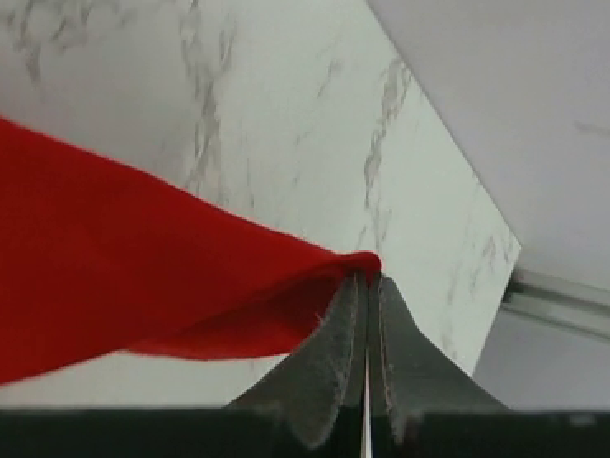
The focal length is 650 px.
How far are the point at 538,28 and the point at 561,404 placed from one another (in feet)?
1.004

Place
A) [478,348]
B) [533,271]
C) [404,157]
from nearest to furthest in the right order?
[404,157] → [478,348] → [533,271]

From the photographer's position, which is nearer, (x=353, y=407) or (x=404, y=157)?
(x=353, y=407)

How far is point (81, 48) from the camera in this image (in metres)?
0.178

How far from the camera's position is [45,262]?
0.547ft

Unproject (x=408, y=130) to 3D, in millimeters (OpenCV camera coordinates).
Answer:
(49, -47, 301)

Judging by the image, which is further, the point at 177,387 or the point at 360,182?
the point at 360,182

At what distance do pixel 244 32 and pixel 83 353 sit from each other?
114 millimetres

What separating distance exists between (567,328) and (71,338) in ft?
1.255

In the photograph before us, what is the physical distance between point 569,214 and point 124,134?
0.853 feet

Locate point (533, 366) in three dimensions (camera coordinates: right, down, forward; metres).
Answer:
(0.167, 0.101, 0.461)

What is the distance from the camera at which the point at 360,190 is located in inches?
11.11

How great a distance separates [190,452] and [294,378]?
5.6cm

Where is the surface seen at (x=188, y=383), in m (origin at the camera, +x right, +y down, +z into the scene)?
(-0.039, 0.053, 0.231)

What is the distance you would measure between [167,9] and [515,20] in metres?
0.124

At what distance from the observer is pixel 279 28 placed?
0.749 ft

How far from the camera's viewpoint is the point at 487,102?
0.944 ft

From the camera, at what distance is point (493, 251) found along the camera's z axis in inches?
15.73

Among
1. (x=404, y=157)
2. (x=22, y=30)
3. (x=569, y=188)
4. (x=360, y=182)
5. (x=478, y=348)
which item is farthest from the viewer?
(x=478, y=348)

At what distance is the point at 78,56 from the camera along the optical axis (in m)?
0.178

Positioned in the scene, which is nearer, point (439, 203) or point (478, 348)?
point (439, 203)

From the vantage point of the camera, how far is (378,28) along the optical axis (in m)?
0.270

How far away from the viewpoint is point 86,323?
169 mm
